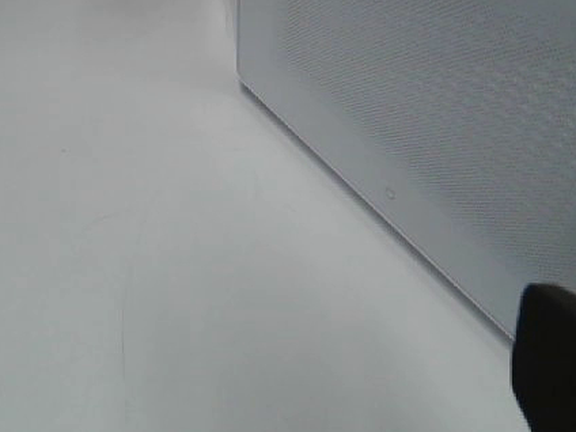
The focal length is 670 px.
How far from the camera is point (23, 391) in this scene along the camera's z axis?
380 millimetres

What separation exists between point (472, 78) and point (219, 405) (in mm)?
224

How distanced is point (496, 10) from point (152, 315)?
260mm

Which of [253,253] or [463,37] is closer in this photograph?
[463,37]

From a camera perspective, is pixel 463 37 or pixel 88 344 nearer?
pixel 463 37

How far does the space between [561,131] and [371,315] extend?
16.5 centimetres

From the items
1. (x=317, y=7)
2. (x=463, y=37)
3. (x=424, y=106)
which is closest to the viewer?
(x=463, y=37)

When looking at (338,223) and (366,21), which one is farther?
(338,223)

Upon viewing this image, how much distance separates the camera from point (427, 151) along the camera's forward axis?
40.1 centimetres

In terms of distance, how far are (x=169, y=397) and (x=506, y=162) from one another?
0.23m

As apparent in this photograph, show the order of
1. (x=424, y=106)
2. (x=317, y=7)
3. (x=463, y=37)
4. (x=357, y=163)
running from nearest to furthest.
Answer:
(x=463, y=37) < (x=424, y=106) < (x=317, y=7) < (x=357, y=163)

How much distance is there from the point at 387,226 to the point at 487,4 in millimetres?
188

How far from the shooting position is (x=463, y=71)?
0.35 m

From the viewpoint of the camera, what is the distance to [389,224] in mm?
473

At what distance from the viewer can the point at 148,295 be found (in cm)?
42.5

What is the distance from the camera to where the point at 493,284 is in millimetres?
409

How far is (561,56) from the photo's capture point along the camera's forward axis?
0.987 feet

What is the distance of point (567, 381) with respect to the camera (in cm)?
10.9

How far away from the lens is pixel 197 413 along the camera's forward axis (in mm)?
378

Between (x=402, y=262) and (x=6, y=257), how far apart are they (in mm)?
263

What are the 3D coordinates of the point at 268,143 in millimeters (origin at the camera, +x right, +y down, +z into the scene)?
(-15, -56, 518)

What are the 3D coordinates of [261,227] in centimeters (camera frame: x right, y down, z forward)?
(-1.8, 0.8, 46.5)

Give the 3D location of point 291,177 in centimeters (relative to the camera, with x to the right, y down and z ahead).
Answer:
(0.2, -2.9, 49.7)
